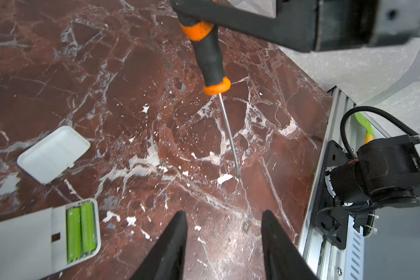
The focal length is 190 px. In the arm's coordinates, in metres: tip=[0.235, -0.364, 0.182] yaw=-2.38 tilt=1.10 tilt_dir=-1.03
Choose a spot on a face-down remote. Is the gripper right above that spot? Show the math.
Face-down remote: pixel (11, 246)
Where the gripper would land: (165, 237)
Gap right in the picture ≈ -0.135 m
Gap up in the picture ≈ -0.007 m
Picture right, in the arm's axes = (cos(yaw), sin(yaw)) = (cos(-2.38), sin(-2.38)) = (-0.724, -0.690)
Picture up, in the arm's axes = (-sin(yaw), cos(yaw)) = (0.690, -0.724)
Move = gap right * picture right + gap up * picture up = -0.135 * (-0.724, -0.690) + (-0.007) * (0.690, -0.724) = (0.093, 0.098) m
Goal = tip + move = (0.235, -0.364) + (0.093, 0.098) = (0.328, -0.266) m
Distance to move = sqrt(0.093^2 + 0.098^2) = 0.135 m
Lined up (within 0.02 m)? 0.135 >= 0.02, so no
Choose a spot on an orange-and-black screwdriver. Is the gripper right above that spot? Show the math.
Orange-and-black screwdriver: pixel (210, 59)
Where the gripper would land: (165, 237)
Gap right in the picture ≈ -0.017 m (as if seen from straight overhead; perspective puts the point's pixel right of the landing spot)
Gap up in the picture ≈ 0.085 m
Picture right, in the arm's axes = (cos(yaw), sin(yaw)) = (cos(-2.38), sin(-2.38)) = (-0.724, -0.690)
Picture up, in the arm's axes = (-sin(yaw), cos(yaw)) = (0.690, -0.724)
Move = gap right * picture right + gap up * picture up = -0.017 * (-0.724, -0.690) + 0.085 * (0.690, -0.724) = (0.071, -0.050) m
Goal = tip + move = (0.235, -0.364) + (0.071, -0.050) = (0.306, -0.414) m
Distance to move = sqrt(0.071^2 + (-0.050)^2) = 0.087 m
Lined up (within 0.02 m)? 0.087 >= 0.02, so no
